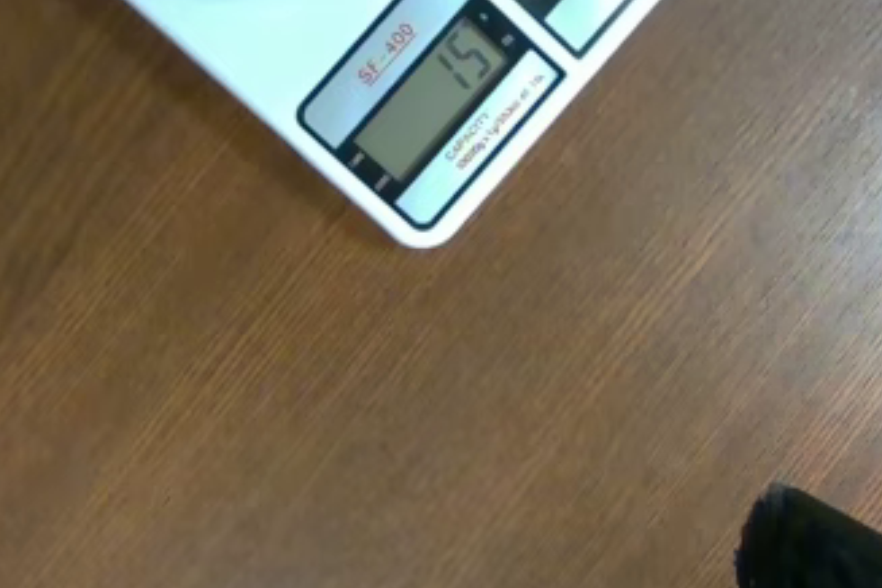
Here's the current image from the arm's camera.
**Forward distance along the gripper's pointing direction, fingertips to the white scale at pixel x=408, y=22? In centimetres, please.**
Around 19.8 centimetres forward.

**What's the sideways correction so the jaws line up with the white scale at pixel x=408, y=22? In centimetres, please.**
Close to 1.9 centimetres to the right.

